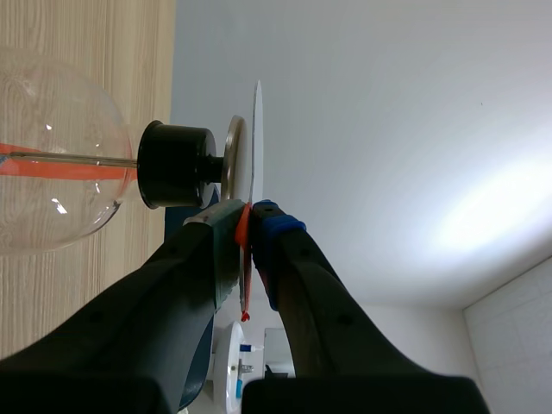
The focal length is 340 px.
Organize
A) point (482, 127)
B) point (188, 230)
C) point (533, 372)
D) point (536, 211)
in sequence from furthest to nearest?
1. point (533, 372)
2. point (536, 211)
3. point (482, 127)
4. point (188, 230)

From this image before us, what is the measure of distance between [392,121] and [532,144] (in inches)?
22.01

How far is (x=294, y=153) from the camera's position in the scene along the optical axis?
4.412ft

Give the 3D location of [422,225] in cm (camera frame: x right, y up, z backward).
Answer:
(72.9, -10.7, -173.8)

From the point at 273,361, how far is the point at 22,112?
2.800 metres

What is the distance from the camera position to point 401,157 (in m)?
1.340

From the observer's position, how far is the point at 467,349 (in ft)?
8.432

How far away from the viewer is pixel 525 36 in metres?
0.930

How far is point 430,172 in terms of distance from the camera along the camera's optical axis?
140.7 cm

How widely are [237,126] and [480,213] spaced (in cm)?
178.9

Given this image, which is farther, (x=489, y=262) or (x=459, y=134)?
(x=489, y=262)

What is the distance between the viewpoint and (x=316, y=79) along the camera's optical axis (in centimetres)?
106.0

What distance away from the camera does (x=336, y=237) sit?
1.870 metres

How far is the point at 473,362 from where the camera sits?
2520mm

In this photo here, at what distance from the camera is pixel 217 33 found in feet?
3.076

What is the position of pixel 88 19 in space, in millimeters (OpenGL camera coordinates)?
(-164, 158, -284)

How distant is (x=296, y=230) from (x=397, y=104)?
3.786 ft

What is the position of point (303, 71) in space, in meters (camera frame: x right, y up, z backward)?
(0.068, 0.412, -1.037)

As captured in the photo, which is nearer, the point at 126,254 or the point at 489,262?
the point at 126,254

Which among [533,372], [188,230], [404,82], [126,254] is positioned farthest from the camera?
[533,372]

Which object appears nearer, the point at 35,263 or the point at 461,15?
the point at 35,263

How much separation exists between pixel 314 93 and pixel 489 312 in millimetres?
2264

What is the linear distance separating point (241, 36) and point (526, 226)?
1.659m
